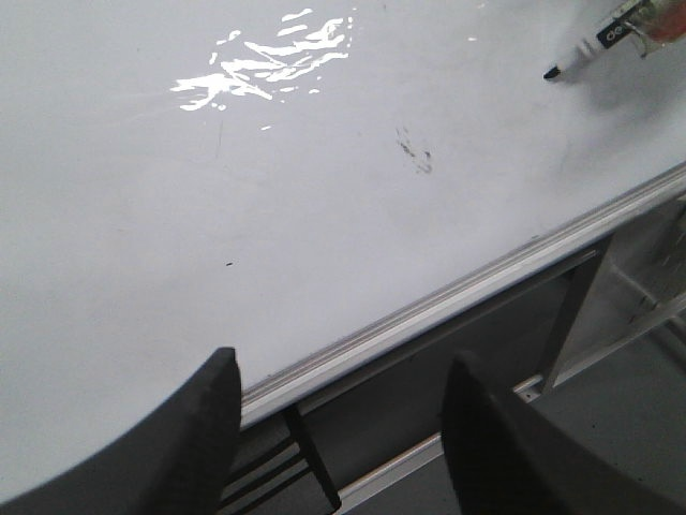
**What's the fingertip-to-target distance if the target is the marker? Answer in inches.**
About 10.3 inches

